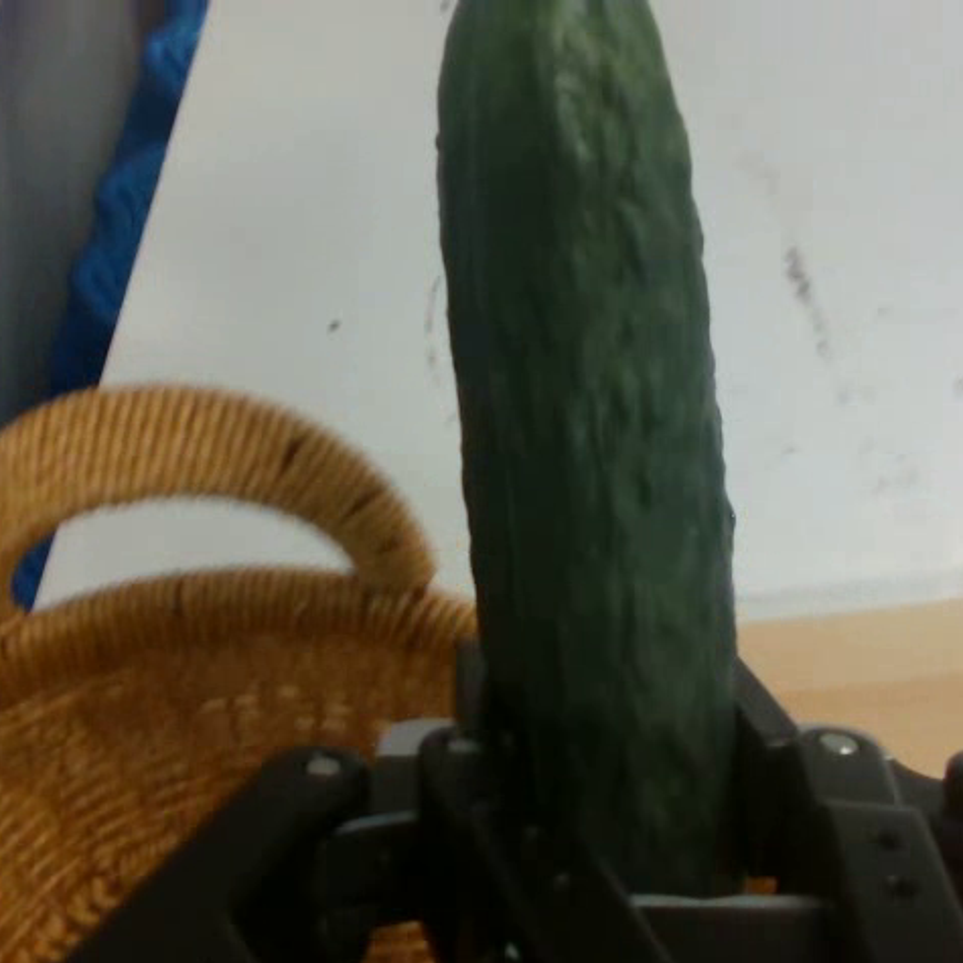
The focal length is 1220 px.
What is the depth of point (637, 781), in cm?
13.4
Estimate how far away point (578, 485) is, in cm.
13.0
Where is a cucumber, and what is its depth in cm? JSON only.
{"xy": [593, 426], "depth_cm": 12.9}
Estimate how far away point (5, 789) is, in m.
0.300
